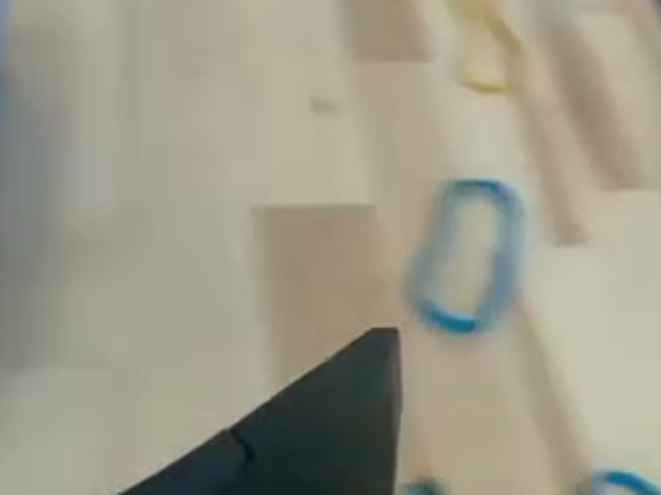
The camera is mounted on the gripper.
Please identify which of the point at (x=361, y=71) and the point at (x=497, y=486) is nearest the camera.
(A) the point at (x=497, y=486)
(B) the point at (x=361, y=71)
A
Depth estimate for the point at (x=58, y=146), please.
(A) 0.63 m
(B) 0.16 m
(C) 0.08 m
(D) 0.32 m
D
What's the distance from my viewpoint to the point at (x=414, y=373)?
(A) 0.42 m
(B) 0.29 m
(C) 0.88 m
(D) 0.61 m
B
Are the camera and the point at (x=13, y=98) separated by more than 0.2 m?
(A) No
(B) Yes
B
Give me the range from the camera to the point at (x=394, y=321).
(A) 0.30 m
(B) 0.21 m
A
